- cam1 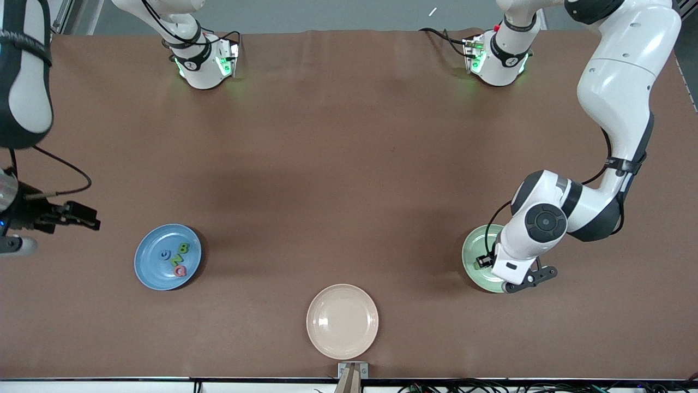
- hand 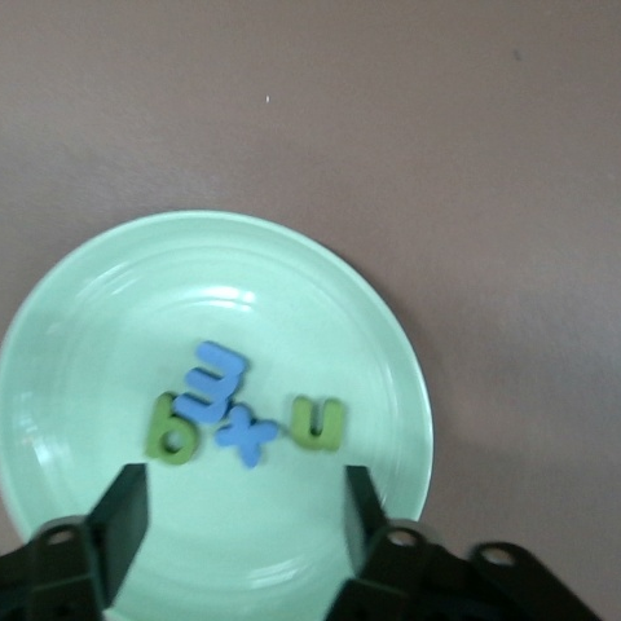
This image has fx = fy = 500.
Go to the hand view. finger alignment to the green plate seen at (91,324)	Left by 3.1 inches, up by 2.0 inches.
